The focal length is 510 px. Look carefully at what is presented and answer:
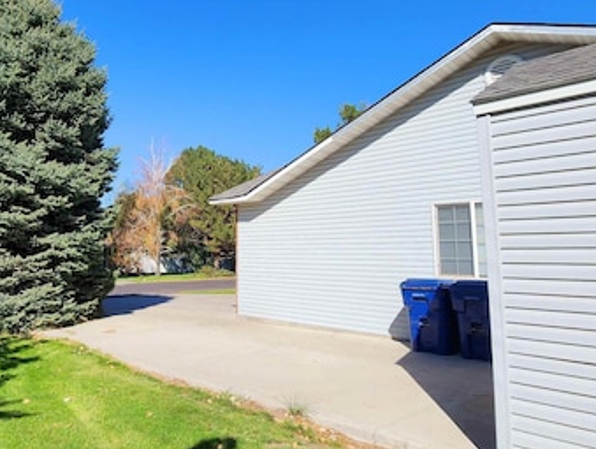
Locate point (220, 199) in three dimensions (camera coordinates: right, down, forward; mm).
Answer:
(-2117, -663, 13142)

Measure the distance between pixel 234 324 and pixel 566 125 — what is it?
930cm

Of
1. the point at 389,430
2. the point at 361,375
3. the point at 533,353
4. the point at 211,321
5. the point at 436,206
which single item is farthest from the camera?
the point at 211,321

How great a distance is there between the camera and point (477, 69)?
9556mm

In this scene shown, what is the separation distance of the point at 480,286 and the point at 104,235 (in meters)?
8.01

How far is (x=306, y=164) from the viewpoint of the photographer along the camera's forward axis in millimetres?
11528

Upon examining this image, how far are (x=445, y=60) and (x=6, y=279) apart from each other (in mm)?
9867

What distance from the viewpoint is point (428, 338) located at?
9075mm

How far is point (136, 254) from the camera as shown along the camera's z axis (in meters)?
38.1

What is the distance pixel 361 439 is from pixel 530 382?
1706mm

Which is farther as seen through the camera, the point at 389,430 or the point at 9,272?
the point at 9,272

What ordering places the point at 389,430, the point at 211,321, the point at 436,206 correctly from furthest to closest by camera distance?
the point at 211,321 > the point at 436,206 > the point at 389,430

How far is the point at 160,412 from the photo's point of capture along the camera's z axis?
5.58 metres

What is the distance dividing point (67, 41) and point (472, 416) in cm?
1113

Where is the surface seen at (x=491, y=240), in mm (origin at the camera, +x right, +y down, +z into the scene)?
(1530, 116, 4444)

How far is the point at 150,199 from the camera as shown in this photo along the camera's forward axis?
3604 centimetres

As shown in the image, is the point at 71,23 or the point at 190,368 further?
the point at 71,23

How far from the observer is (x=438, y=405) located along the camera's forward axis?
235 inches

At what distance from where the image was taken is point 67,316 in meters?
11.1

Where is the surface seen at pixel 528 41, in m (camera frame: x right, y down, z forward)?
(3.78, -3.11, 9.08)

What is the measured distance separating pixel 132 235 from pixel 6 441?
3301cm

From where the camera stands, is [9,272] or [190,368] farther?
[9,272]

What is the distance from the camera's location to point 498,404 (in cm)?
441
